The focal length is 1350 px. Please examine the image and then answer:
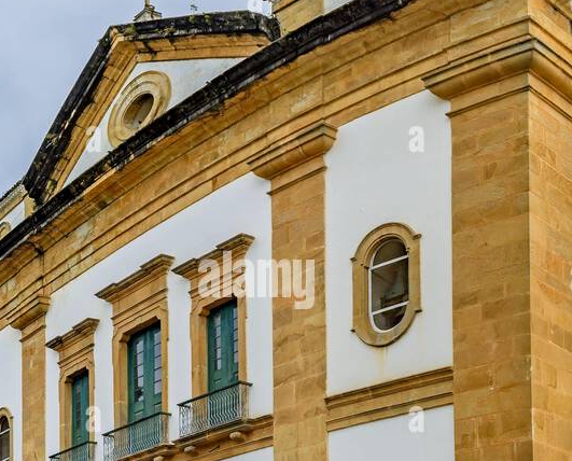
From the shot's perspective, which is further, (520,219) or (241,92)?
(241,92)

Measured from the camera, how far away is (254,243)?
634 inches

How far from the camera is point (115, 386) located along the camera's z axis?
744 inches

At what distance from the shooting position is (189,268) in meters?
17.2

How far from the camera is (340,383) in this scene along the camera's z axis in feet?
46.9

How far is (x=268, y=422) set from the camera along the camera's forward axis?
50.1ft

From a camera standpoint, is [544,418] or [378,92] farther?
[378,92]

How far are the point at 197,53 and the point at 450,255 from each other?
666 cm

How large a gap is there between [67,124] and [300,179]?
6.99 meters

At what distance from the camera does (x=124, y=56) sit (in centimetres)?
1990

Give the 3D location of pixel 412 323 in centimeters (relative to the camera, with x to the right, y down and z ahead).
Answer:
(127, 94, 1360)

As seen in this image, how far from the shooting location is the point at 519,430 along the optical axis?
481 inches

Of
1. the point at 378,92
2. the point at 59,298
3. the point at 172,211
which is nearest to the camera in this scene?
the point at 378,92

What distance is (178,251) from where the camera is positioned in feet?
58.2

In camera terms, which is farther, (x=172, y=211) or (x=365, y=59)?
(x=172, y=211)

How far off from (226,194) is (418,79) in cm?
362

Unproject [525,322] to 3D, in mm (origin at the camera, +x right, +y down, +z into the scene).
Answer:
(2200, 849, 12429)

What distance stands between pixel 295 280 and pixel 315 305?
496mm

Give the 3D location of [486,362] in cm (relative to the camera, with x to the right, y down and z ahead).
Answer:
(188, 124, 1266)

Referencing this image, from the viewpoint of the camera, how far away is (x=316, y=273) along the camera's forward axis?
14.9 meters

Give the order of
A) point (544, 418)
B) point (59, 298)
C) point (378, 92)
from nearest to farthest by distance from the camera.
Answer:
point (544, 418), point (378, 92), point (59, 298)

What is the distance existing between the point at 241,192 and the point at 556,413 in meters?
5.48

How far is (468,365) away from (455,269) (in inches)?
38.6
